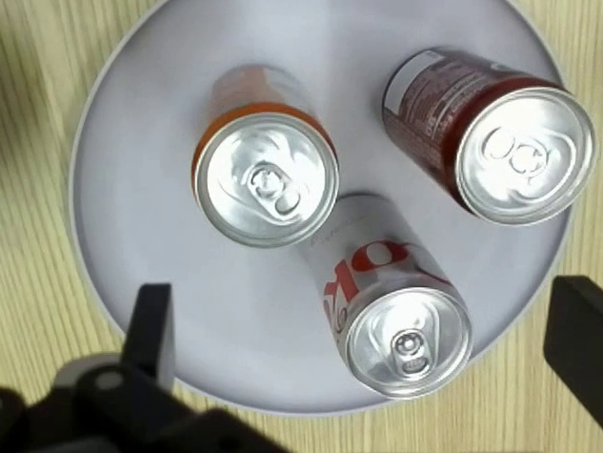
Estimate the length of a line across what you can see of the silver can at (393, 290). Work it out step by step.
Actual size ≈ 5.2 cm
Edge pixels: (328, 324), (439, 268)
Size in pixels = √((439 - 328)² + (324 - 268)²) = 124 px
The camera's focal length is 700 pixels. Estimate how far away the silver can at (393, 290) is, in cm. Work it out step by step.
Distance = focal length · actual size / size in pixels = 700 · 5.2 / 124 = 29.4 cm
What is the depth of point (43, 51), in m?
0.341
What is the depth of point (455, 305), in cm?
28.3
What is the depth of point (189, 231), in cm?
37.8
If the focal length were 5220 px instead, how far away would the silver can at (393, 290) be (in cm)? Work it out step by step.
Distance = focal length · actual size / size in pixels = 5220 · 5.2 / 124 = 218.9 cm
